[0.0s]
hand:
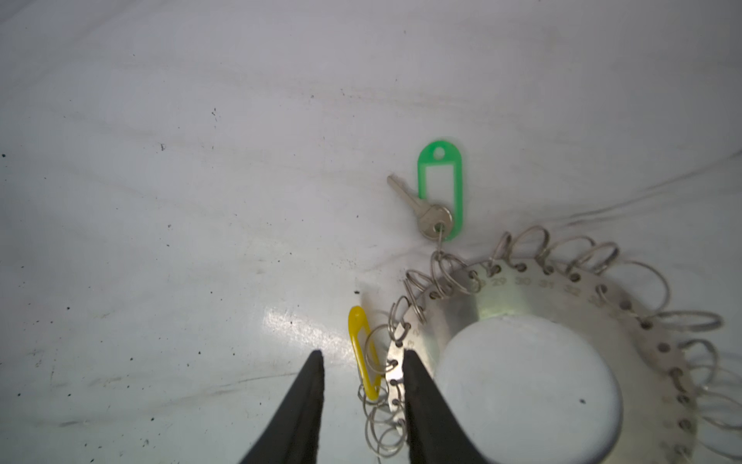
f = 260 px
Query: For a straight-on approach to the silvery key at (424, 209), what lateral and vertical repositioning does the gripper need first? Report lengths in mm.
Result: Correction is 36 mm right and 29 mm up.
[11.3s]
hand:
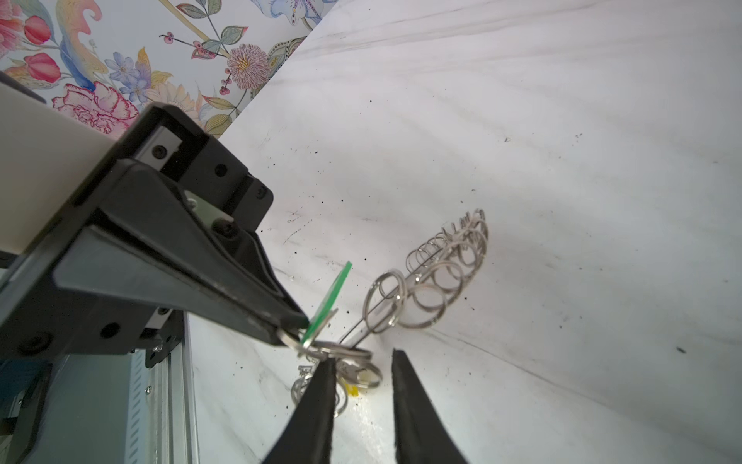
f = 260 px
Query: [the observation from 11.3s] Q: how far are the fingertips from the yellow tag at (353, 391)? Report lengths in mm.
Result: About 146 mm.
